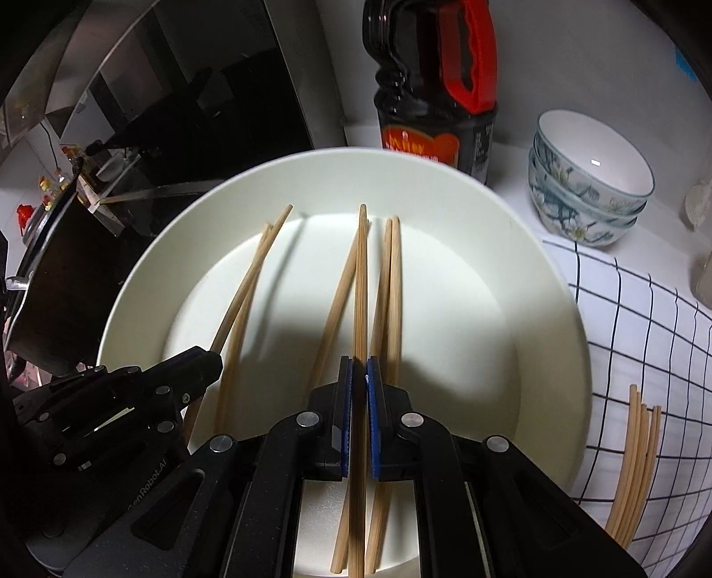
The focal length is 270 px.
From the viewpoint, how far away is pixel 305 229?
0.701 ft

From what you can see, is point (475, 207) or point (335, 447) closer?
point (335, 447)

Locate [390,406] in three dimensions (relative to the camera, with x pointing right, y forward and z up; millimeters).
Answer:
(11, 90, -36)

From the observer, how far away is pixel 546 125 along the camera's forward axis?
14.5cm

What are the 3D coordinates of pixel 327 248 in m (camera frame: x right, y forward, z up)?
(-0.022, 0.200, 0.041)

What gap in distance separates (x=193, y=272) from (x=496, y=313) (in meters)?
0.233

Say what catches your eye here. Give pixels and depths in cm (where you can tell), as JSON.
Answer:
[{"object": "checked cloth", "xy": [645, 334]}, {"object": "large white plate", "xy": [133, 311], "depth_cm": 15.9}, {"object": "dark sauce bottle", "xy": [436, 89], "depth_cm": 13.9}]

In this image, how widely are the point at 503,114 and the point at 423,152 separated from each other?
13.4cm

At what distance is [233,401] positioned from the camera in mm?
157

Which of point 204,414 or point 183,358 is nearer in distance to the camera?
point 183,358

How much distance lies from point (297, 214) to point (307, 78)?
0.460 ft

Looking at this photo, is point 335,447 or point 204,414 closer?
point 335,447

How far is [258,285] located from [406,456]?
165 mm

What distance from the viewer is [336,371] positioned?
6.06 inches

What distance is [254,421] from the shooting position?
0.149 metres

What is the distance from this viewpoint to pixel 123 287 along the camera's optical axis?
149 millimetres

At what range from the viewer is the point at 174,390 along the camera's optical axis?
0.339 ft

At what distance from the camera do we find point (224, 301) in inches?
7.72
